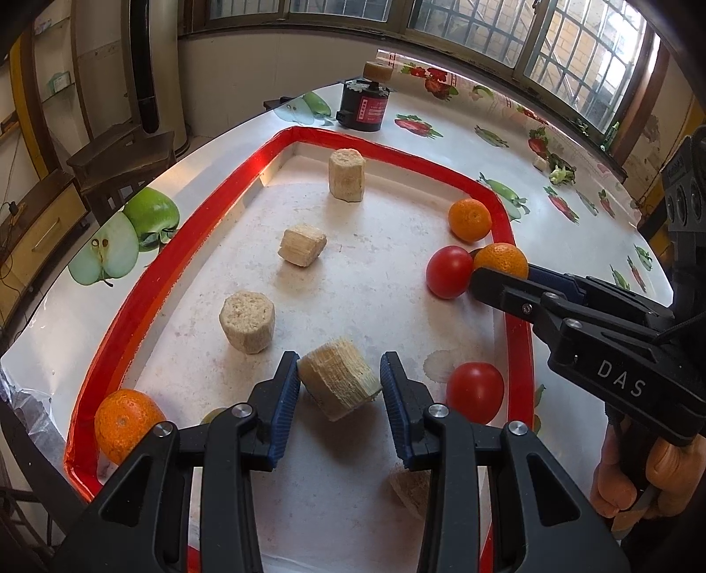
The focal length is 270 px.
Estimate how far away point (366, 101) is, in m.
0.27
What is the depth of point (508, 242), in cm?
18.1
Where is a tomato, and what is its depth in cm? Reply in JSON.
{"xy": [475, 390], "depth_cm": 11.1}
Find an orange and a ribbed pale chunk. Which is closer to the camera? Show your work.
Orange: at (126, 423), depth ≈ 7.2 cm
Ribbed pale chunk: at (339, 379), depth ≈ 10.4 cm
Depths: 7.2 < 10.4
Answer: orange
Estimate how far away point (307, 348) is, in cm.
13.6
